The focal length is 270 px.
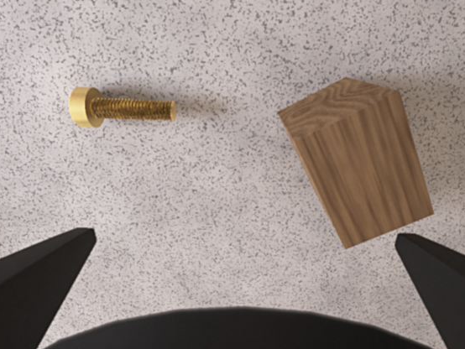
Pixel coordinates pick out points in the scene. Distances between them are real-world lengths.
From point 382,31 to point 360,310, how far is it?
22.5cm

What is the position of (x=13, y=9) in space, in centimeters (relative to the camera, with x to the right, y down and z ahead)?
(-11.8, -8.9, 15.1)

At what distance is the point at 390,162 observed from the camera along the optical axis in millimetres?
117

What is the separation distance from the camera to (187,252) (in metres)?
0.218

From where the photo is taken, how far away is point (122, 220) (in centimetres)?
20.7

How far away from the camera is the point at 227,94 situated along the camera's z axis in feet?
0.545

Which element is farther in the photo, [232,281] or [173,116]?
[232,281]

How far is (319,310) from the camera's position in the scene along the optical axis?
24.3cm

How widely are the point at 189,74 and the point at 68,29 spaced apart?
0.069 m

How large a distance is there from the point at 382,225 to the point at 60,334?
0.290 metres

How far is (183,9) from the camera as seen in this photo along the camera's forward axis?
14.8 cm

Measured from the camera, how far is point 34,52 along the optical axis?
16.0cm

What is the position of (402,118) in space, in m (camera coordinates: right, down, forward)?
(0.070, -0.023, 0.109)

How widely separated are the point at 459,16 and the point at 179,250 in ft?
0.773

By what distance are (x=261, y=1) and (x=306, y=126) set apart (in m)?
0.078

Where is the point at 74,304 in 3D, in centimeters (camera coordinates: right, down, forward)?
(-13.4, 11.1, 24.4)

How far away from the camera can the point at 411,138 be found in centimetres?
11.2

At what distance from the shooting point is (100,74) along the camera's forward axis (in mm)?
163

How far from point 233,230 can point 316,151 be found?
11.2 cm
